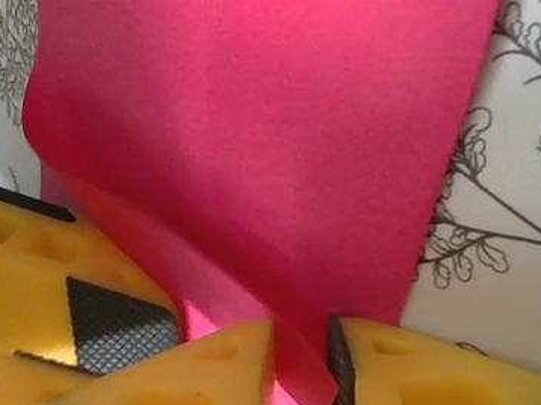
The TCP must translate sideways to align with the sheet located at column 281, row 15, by 0.4 cm to the left.
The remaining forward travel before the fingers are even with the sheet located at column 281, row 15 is 1.0 cm.
